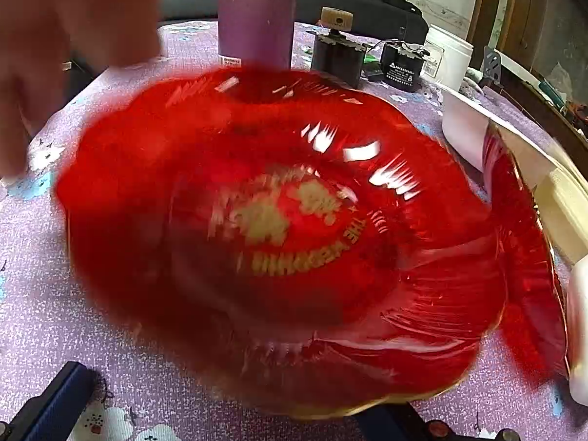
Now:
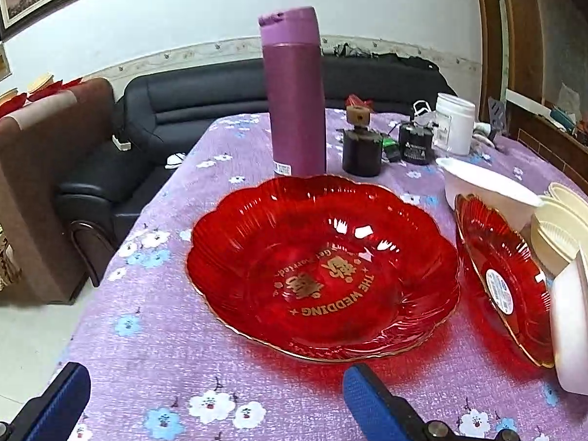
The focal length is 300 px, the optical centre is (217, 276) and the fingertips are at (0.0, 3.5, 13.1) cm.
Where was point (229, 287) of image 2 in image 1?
[135, 222]
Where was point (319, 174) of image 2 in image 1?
[284, 70]
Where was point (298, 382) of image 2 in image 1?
[235, 394]
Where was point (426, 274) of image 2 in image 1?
[444, 230]
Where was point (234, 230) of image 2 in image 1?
[154, 133]
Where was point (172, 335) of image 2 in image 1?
[41, 305]
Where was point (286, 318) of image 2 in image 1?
[226, 277]
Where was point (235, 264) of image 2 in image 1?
[150, 183]
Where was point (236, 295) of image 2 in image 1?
[147, 235]
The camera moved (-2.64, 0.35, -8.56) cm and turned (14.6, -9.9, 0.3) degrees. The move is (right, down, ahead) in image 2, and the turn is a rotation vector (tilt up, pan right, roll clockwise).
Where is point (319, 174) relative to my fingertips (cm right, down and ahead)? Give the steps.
Match in image 1: (284, 70)
Lens distortion: too large to triangulate
Estimated depth ≈ 31.3 cm
Right of the camera ≈ 11.6 cm
Down from the camera ≈ -11.6 cm
From the fingertips = (right, down, depth) - fingertips = (11.6, -11.6, 31.3) - (0.0, 3.5, 13.1) = (11.6, -15.1, 18.2) cm
Between the fingers? no
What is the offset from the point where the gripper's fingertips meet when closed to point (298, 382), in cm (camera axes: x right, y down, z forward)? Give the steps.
Match in image 1: (235, 394)
Lens distortion: small
Corrected for the turn = (235, 394) rotated by (-14.6, 9.9, -0.3) degrees = (296, 500)
Shift in y = 500 - 382 = 118 px
Pixels from centre = 500 - 276 = 224 px
Depth = (focal length × move down - pixels from centre × move ahead) / shift = (300 × 0.35 - 224 × (-8.56)) / 118 = (105 - (-1917.44)) / 118 = 2022.44 / 118 = 17.1 cm
Right of the camera ≈ 5.0 cm
Down from the camera ≈ 6.5 cm
From the fingertips = (right, down, depth) - fingertips = (5.0, 6.5, 17.1) - (0.0, 3.5, 13.1) = (5.0, 3.0, 4.0) cm
Between the fingers? no
